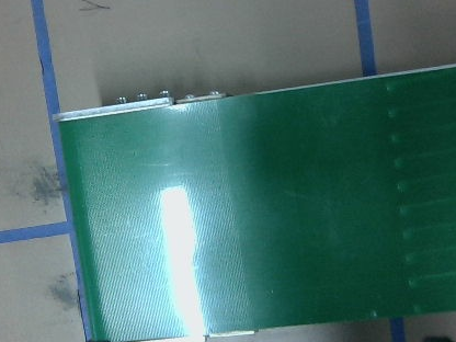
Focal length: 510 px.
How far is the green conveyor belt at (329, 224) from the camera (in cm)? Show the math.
True size ≈ 14.5 cm
Endpoints: (315, 87), (340, 319)
Apparent size = √((340 - 315)² + (319 - 87)²) = 233 px
Distance = focal length · true size / apparent size = 510 · 14.5 / 233 = 31.7 cm
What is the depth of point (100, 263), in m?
0.331
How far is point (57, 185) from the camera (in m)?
0.400
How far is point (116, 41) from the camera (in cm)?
38.6
